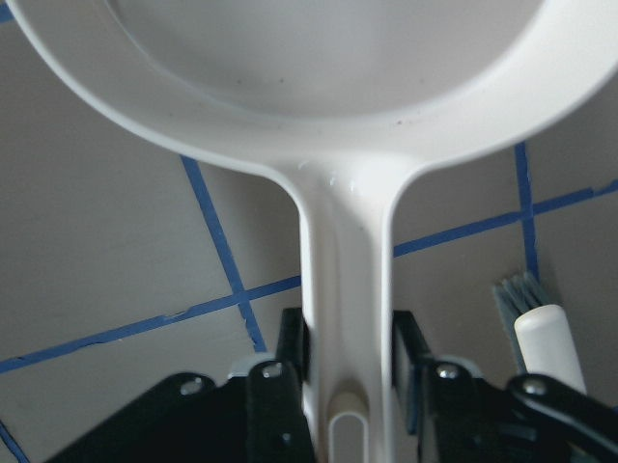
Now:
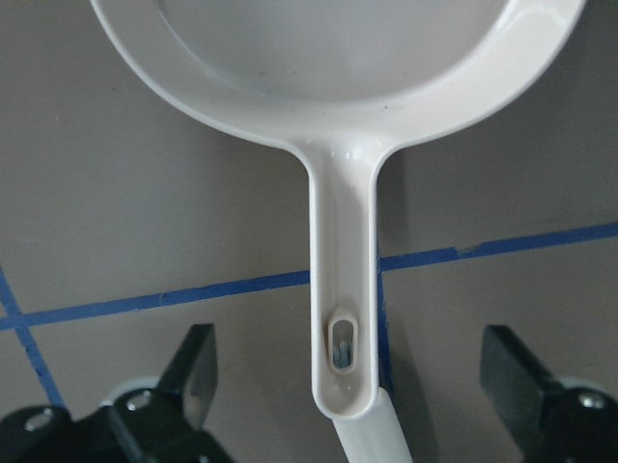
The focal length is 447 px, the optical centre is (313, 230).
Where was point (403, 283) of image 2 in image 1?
[549, 224]
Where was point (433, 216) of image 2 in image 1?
[570, 166]
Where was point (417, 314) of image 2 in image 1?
[561, 249]
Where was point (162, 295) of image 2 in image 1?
hidden
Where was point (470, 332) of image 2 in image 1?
[603, 257]
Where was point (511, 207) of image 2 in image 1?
out of view
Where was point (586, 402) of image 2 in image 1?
on the gripper
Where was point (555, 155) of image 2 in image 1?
out of view
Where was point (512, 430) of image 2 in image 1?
on the gripper
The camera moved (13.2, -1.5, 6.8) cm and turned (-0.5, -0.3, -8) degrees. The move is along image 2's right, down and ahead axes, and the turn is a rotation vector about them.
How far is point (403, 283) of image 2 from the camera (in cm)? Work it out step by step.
Same point in image 1: (549, 224)
Lens distortion: small
Corrected for the turn = (549, 224) rotated by (0.5, 0.3, 8) degrees = (551, 253)
Shift in x = 551 − 403 = 148 px
Pixels from centre = 551 − 313 = 238 px
Depth = (focal length × move right − pixels from centre × move ahead) ÷ shift = (447 × 13.2 − 238 × 6.8) ÷ 148 = (5900.4 − 1618.4) ÷ 148 = 4282 ÷ 148 = 28.9 cm
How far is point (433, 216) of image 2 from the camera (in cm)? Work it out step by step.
Same point in image 1: (570, 166)
Lens distortion: small
Corrected for the turn = (570, 166) rotated by (0.5, 0.3, 8) degrees = (580, 199)
Shift in x = 580 − 433 = 147 px
Pixels from centre = 580 − 313 = 267 px
Depth = (focal length × move right − pixels from centre × move ahead) ÷ shift = (447 × 13.2 − 267 × 6.8) ÷ 147 = (5900.4 − 1815.6) ÷ 147 = 4084.8 ÷ 147 = 27.8 cm
